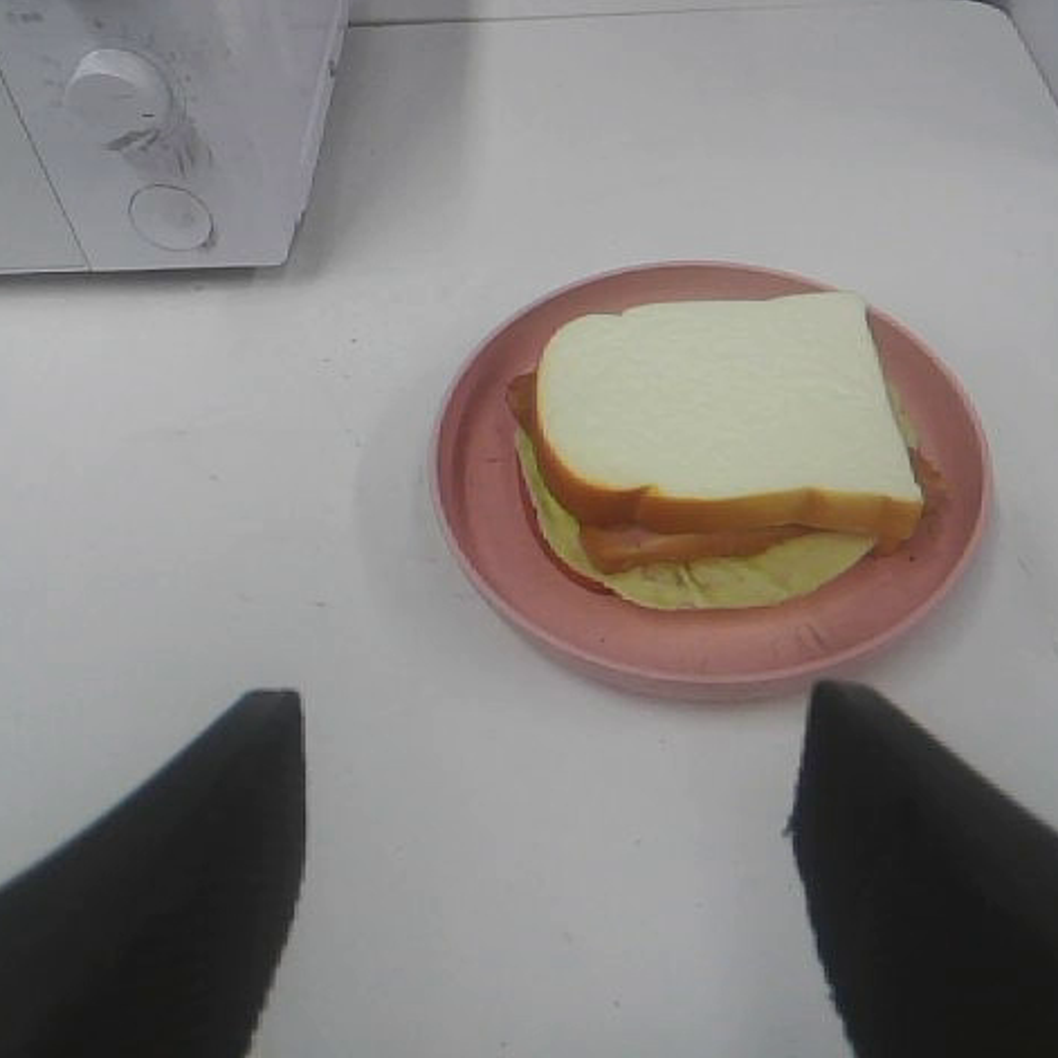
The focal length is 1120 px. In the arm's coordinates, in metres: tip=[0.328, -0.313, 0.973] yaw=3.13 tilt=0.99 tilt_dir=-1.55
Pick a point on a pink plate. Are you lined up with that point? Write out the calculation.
Pink plate: pixel (708, 652)
Going straight down, the gripper lands: below the image
Offset right in the image ≈ 0.053 m
Offset up in the image ≈ 0.136 m
Image right, in the arm's axes = (cos(yaw), sin(yaw)) = (cos(3.13), sin(3.13)) = (-1.000, 0.012)
Image up, in the arm's axes = (-sin(yaw), cos(yaw)) = (-0.012, -1.000)
Move = offset right · image right + offset up · image up = 0.053 · (-1.000, 0.012) + 0.136 · (-0.012, -1.000) = (-0.055, -0.135) m
New position = tip + move = (0.328, -0.313) + (-0.055, -0.135) = (0.273, -0.448) m
Distance to move = √((-0.055)² + (-0.135)²) = 0.146 m
Lined up (within 0.02 m)? 0.146 ≥ 0.02, so no
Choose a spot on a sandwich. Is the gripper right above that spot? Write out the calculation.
Sandwich: pixel (717, 461)
Going straight down, the gripper lands: below the image
Offset right in the image ≈ 0.057 m
Offset up in the image ≈ 0.189 m
Image right, in the arm's axes = (cos(yaw), sin(yaw)) = (cos(3.13), sin(3.13)) = (-1.000, 0.012)
Image up, in the arm's axes = (-sin(yaw), cos(yaw)) = (-0.012, -1.000)
Move = offset right · image right + offset up · image up = 0.057 · (-1.000, 0.012) + 0.189 · (-0.012, -1.000) = (-0.059, -0.188) m
New position = tip + move = (0.328, -0.313) + (-0.059, -0.188) = (0.269, -0.501) m
Distance to move = √((-0.059)² + (-0.188)²) = 0.197 m
Lined up (within 0.02 m)? 0.197 ≥ 0.02, so no
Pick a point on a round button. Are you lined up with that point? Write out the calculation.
Round button: pixel (169, 216)
Going straight down, the gripper lands: below the image
Offset right in the image ≈ -0.170 m
Offset up in the image ≈ 0.343 m
Image right, in the arm's axes = (cos(yaw), sin(yaw)) = (cos(3.13), sin(3.13)) = (-1.000, 0.012)
Image up, in the arm's axes = (-sin(yaw), cos(yaw)) = (-0.012, -1.000)
Move = offset right · image right + offset up · image up = -0.170 · (-1.000, 0.012) + 0.343 · (-0.012, -1.000) = (0.166, -0.345) m
New position = tip + move = (0.328, -0.313) + (0.166, -0.345) = (0.494, -0.658) m
Distance to move = √(0.166² + (-0.345)²) = 0.383 m
Lined up (within 0.02 m)? 0.383 ≥ 0.02, so no
